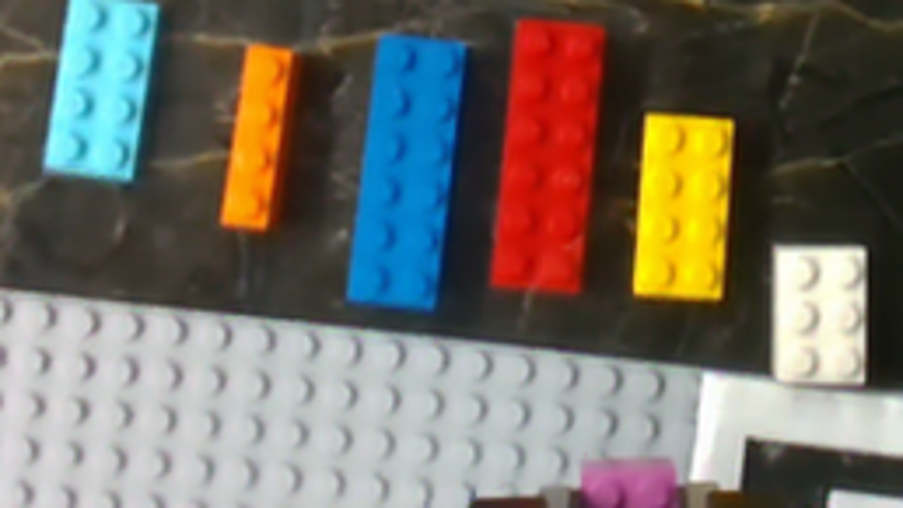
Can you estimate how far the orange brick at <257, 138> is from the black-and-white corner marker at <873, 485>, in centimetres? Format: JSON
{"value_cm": 12.8}
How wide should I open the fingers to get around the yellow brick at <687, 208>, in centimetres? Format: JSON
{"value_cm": 1.7}
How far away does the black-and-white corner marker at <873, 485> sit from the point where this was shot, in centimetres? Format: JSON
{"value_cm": 28.9}
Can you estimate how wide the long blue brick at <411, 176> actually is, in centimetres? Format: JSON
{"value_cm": 1.6}
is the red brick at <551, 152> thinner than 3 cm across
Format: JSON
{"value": true}
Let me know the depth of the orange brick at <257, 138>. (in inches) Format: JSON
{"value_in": 11.2}
